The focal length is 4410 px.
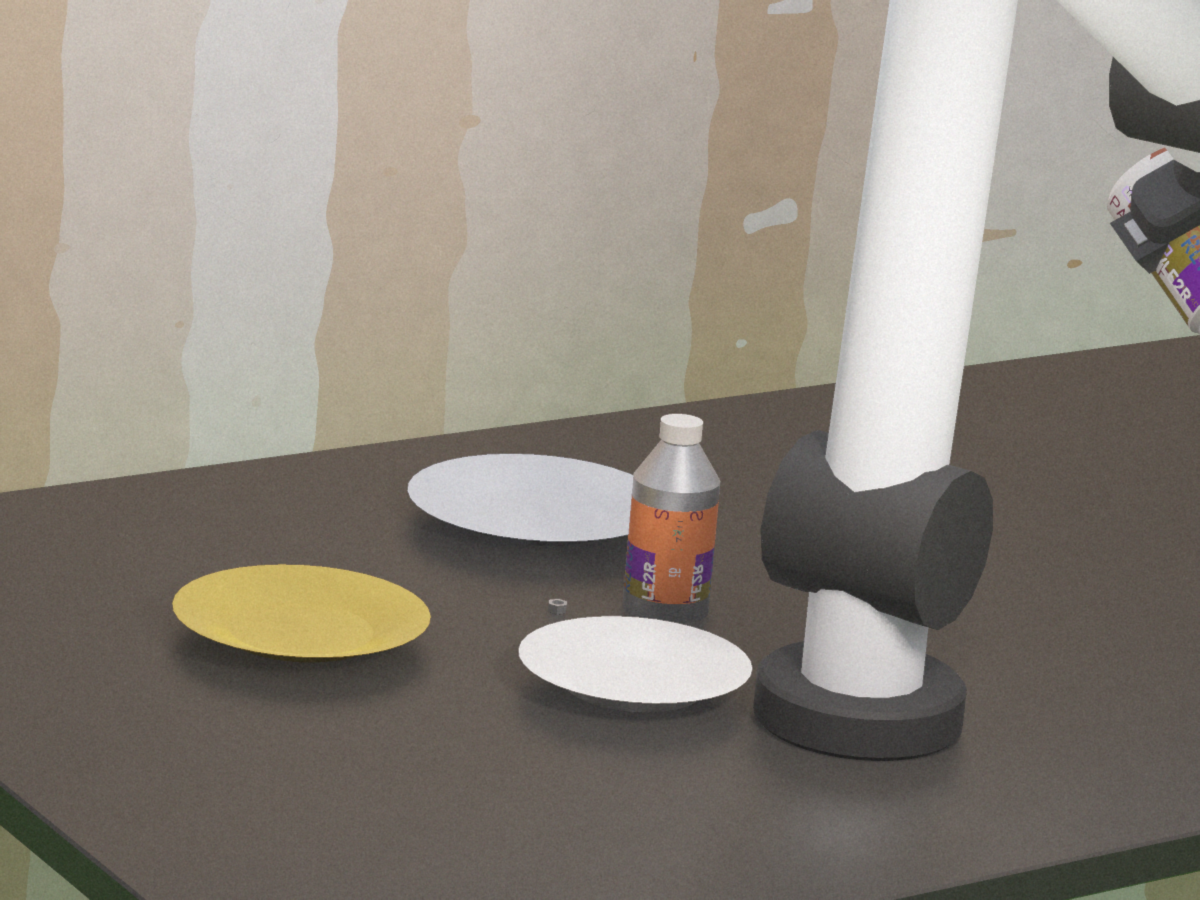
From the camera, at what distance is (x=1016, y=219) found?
13.006 ft

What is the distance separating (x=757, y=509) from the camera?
340.3cm

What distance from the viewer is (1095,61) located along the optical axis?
3.958m

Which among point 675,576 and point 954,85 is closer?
point 954,85

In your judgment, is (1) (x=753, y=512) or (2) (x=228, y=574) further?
(1) (x=753, y=512)

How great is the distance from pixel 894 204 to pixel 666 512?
362 mm

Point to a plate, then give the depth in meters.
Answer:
[635,662], 3.062 meters

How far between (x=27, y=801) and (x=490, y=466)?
0.730m

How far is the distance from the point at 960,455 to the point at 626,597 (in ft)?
1.631

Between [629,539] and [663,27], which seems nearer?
[629,539]

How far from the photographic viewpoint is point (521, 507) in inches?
131.99

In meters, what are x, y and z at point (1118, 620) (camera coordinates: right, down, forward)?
(0.380, 0.125, 3.230)

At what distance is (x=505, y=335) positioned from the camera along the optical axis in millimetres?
3686

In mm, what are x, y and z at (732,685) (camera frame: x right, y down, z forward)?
(90, 160, 2995)

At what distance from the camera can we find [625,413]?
360.6cm

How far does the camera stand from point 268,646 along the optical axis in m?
3.037

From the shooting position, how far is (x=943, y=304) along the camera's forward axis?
113.33 inches

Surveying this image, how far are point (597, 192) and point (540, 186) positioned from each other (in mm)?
59
